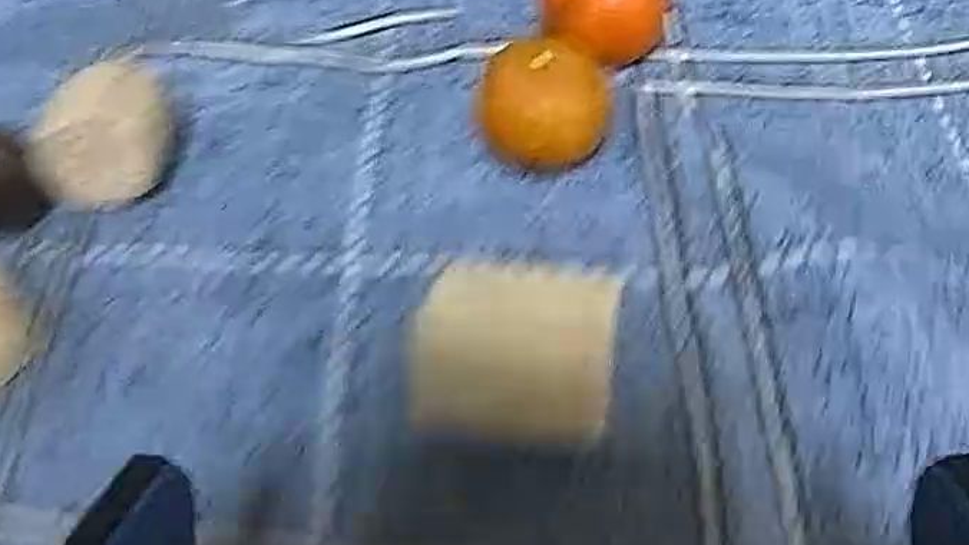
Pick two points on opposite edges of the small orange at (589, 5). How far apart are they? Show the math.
Physical span ≈ 3.3 cm
Opposite edges: (542, 5), (665, 5)
Span in the image = 665 − 542 = 123 px
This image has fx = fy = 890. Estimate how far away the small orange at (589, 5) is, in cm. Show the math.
Depth = focal length × physical span / span in the image = 890 × 3.3 / 123 = 23.9 cm
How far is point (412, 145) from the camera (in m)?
0.22
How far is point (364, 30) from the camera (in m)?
0.25
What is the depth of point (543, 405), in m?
0.15
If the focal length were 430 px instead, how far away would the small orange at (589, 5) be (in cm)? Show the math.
Depth = focal length × physical span / span in the image = 430 × 3.3 / 123 = 11.5 cm
